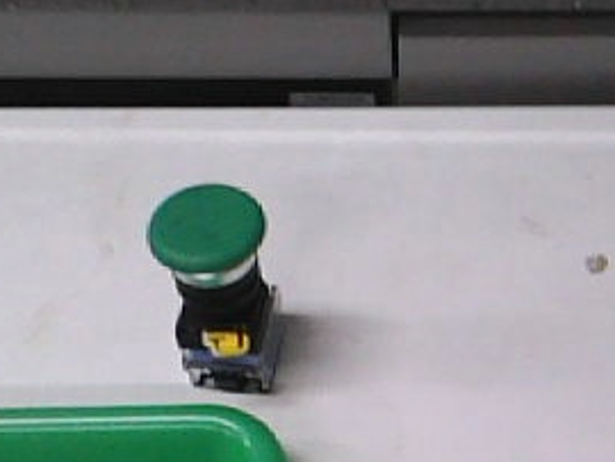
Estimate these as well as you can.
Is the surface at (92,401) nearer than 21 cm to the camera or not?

no

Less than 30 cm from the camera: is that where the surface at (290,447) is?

no

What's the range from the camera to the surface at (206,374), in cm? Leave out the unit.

40.7

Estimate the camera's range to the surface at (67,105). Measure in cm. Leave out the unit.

53.2

